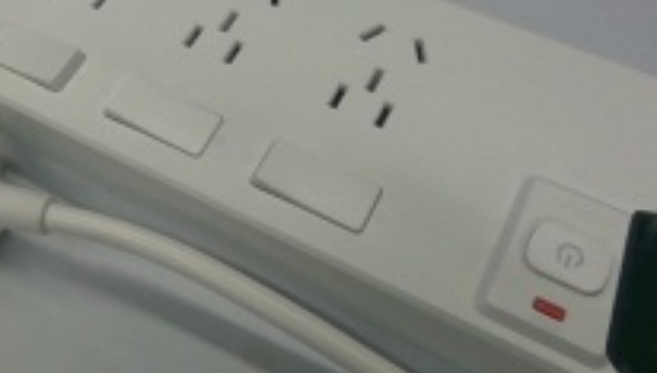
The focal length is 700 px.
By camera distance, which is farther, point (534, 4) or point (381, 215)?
point (534, 4)

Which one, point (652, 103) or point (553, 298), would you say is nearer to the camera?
point (553, 298)

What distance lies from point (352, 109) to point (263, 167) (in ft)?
0.095

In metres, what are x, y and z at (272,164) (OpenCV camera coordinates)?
(-0.014, -0.006, 0.173)

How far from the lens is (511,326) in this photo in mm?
162

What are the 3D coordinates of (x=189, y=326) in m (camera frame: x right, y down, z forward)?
(-0.037, 0.037, 0.179)

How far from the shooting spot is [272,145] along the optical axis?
176mm

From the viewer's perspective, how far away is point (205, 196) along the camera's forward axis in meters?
0.169

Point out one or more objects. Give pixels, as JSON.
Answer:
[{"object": "white cord", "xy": [196, 269]}]

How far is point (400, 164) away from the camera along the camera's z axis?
0.582ft

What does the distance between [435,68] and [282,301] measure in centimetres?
7.5

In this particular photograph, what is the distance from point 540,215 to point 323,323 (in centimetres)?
5.6

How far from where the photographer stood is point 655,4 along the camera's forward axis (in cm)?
23.9

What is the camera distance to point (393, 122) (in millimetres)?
183

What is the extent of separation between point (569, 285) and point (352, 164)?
0.056m

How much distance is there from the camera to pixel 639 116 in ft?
0.619

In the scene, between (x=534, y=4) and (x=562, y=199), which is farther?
(x=534, y=4)

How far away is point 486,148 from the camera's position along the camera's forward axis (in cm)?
18.2
